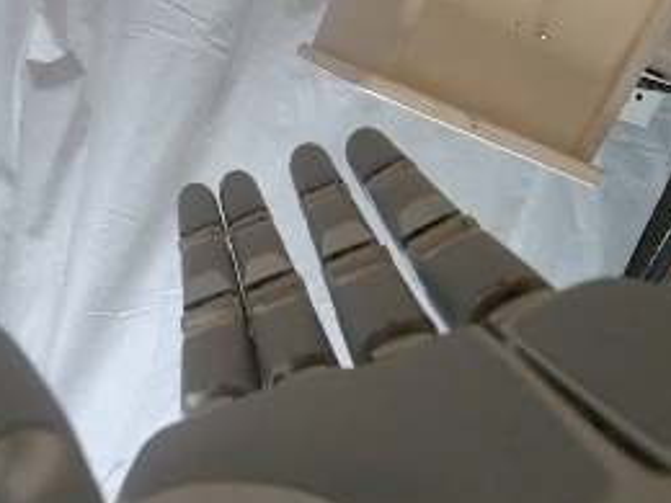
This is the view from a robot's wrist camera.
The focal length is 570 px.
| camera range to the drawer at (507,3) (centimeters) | 34 |
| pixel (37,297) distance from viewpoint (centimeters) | 75 |
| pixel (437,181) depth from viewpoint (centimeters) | 77 |
